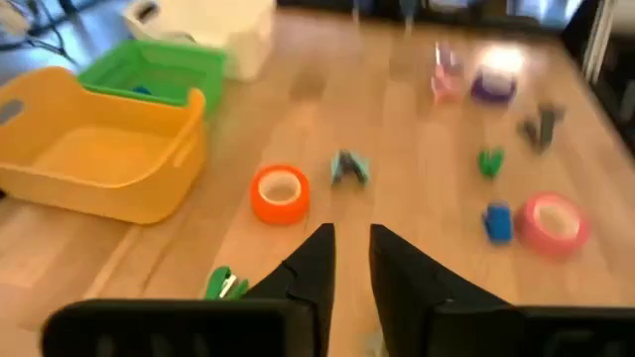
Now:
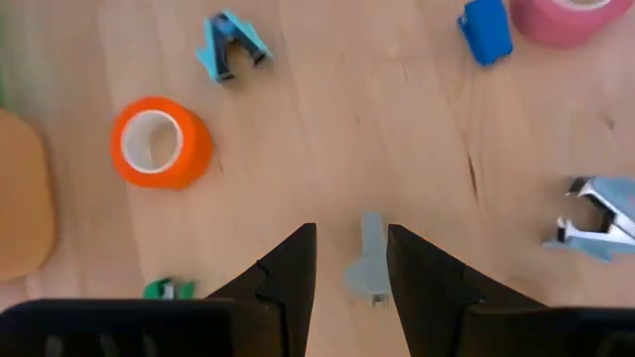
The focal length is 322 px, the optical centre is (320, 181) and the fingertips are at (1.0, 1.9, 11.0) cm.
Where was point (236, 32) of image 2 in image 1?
[353, 162]
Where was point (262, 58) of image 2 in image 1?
[362, 181]
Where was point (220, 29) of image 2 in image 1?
[344, 158]
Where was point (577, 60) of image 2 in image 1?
[552, 267]
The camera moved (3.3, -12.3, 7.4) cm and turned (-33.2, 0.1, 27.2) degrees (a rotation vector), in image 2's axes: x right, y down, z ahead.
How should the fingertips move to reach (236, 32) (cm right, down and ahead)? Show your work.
Match in image 1: (353, 162)
Lens distortion: small
Corrected for the turn = (353, 162) rotated by (33.2, -0.1, -27.2) degrees = (293, -67)
Parallax in y = -67 - 32 = -99 px
Pixels from centre = -67 - 181 = -248 px
Depth = (focal length * move down - pixels from centre * move ahead) / parallax = (322 * (-12.3) - (-248) * 7.4) / (-99) = (-3960.6 - (-1835.2)) / (-99) = -2125.4 / (-99) = 21.5 cm
Right of the camera = (x - centre x) * depth / focal length = (236 - 320) * 21.5 / 322 = -5.6 cm
Down from the camera = (y - centre y) * depth / focal length = (32 - 181) * 21.5 / 322 = -9.9 cm
Offset = (right, down, depth) - fingertips = (-5.6, -9.9, 21.5) - (1.0, 1.9, 11.0) = (-6.6, -11.8, 10.5) cm
Between the fingers? no
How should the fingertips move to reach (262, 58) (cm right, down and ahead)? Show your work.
Match in image 1: (362, 181)
Lens distortion: small
Corrected for the turn = (362, 181) rotated by (33.2, -0.1, -27.2) degrees = (314, -47)
Parallax in y = -47 - 58 = -105 px
Pixels from centre = -47 - 181 = -228 px
Depth = (focal length * move down - pixels from centre * move ahead) / parallax = (322 * (-12.3) - (-228) * 7.4) / (-105) = (-3960.6 - (-1687.2)) / (-105) = -2273.4 / (-105) = 21.7 cm
Right of the camera ~ -3.9 cm
Down from the camera ~ -8.4 cm
Offset = (right, down, depth) - fingertips = (-3.9, -8.4, 21.7) - (1.0, 1.9, 11.0) = (-4.9, -10.3, 10.7) cm
Between the fingers? no
